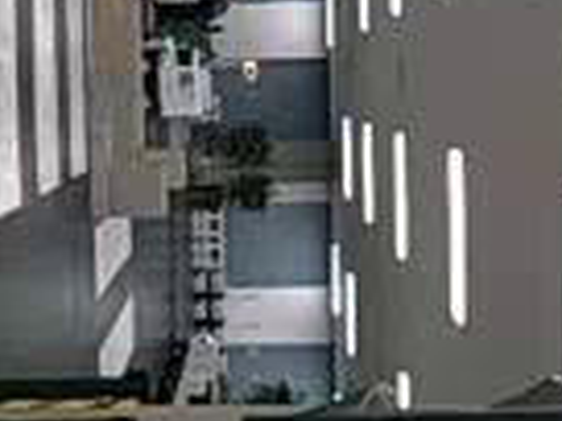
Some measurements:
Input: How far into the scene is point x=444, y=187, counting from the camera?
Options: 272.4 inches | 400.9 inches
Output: 272.4 inches
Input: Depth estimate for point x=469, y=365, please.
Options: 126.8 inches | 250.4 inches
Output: 250.4 inches
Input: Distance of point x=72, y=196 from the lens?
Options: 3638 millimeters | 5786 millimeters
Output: 5786 millimeters
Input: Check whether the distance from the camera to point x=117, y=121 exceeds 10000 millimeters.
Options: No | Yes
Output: No
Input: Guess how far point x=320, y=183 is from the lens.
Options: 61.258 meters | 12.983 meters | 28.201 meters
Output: 12.983 meters
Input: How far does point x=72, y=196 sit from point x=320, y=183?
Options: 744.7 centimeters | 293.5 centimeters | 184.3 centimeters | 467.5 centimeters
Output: 744.7 centimeters
